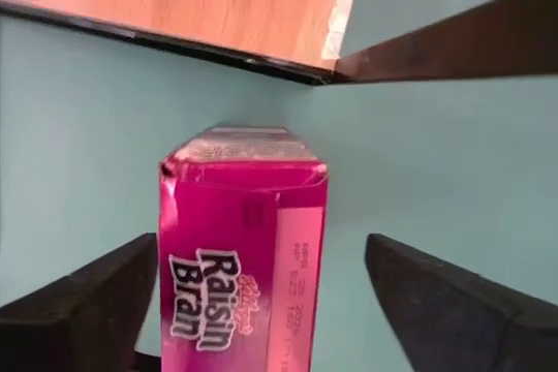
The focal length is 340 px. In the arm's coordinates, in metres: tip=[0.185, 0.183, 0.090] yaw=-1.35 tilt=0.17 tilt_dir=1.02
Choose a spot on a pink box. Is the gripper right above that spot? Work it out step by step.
Pink box: pixel (243, 177)
Where the gripper would land: (264, 247)
Offset right in the picture ≈ -0.005 m
Offset up in the picture ≈ 0.029 m
Picture right, in the arm's axes = (cos(yaw), sin(yaw)) = (cos(-1.35), sin(-1.35)) = (0.219, -0.976)
Picture up, in the arm's axes = (-sin(yaw), cos(yaw)) = (0.976, 0.219)
Move = offset right × picture right + offset up × picture up = -0.005 × (0.219, -0.976) + 0.029 × (0.976, 0.219) = (0.027, 0.011) m
Goal = tip + move = (0.185, 0.183) + (0.027, 0.011) = (0.212, 0.194) m
Length of the move = √(0.027² + 0.011²) = 0.029 m
Lined up (within 0.02 m)? 0.029 ≥ 0.02, so no
